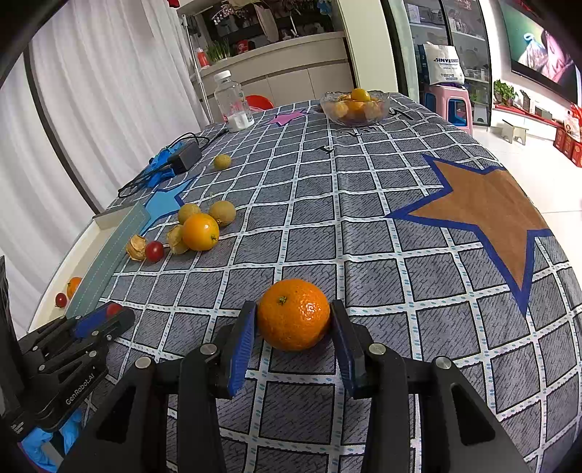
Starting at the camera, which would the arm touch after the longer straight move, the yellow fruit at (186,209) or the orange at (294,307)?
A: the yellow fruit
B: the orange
A
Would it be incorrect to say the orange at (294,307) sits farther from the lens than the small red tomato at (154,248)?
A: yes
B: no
A
